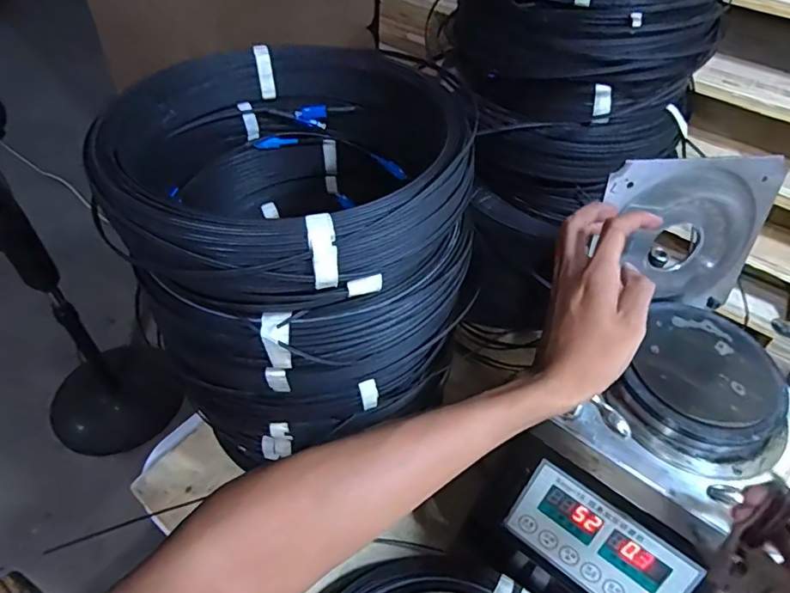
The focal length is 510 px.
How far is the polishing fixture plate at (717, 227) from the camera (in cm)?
48.6
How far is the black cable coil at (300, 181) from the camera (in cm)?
44.0
